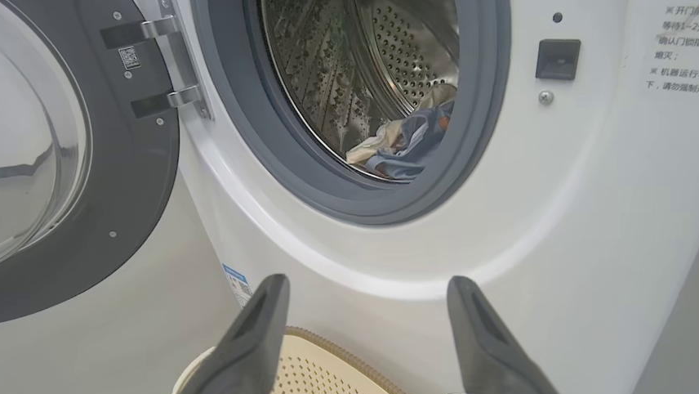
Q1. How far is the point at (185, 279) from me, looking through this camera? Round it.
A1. 0.81 meters

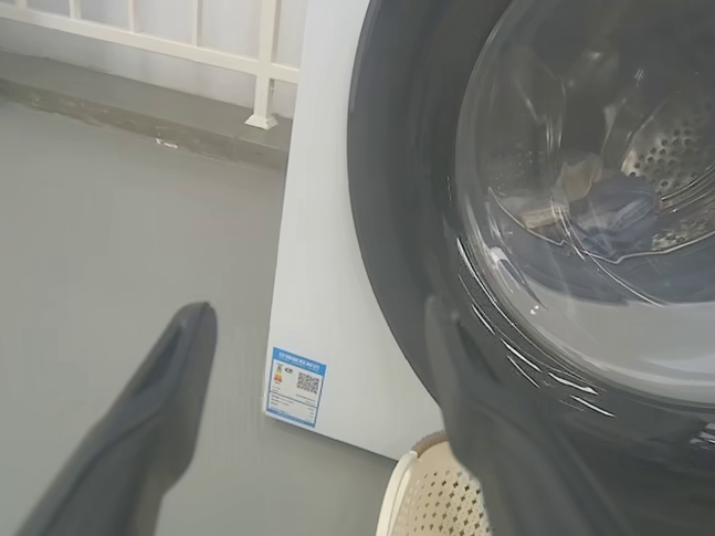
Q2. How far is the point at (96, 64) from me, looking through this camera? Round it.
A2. 1.29 meters

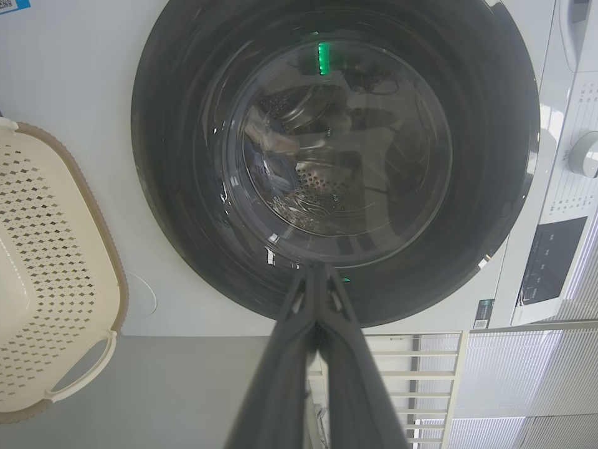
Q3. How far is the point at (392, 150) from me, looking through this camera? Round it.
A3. 0.38 meters

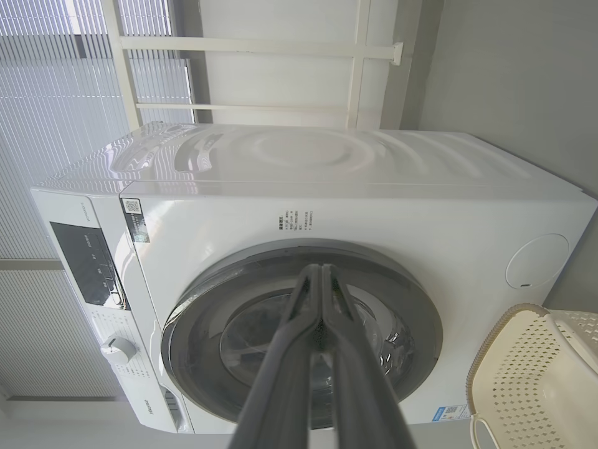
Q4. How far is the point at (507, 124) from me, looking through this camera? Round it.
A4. 0.59 meters

